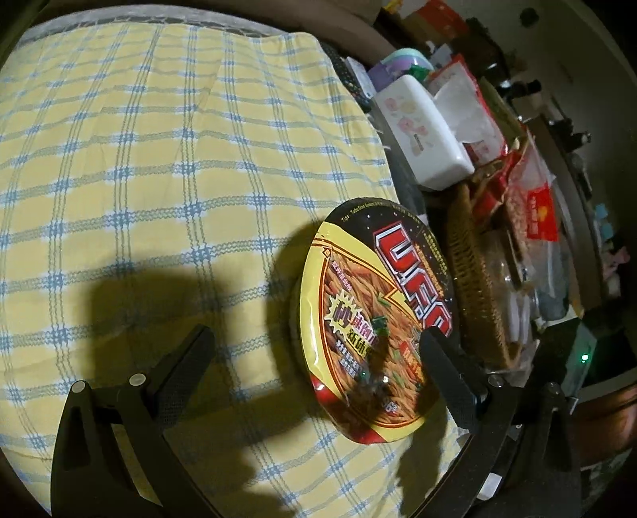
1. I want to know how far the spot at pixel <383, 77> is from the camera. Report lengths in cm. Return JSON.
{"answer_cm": 36.5}
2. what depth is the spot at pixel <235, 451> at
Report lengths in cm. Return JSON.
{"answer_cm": 10.4}
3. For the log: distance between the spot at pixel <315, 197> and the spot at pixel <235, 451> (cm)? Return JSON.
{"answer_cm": 19.3}
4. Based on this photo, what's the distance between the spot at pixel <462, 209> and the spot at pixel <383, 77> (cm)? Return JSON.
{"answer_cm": 29.6}
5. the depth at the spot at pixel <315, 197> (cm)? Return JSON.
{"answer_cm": 19.9}
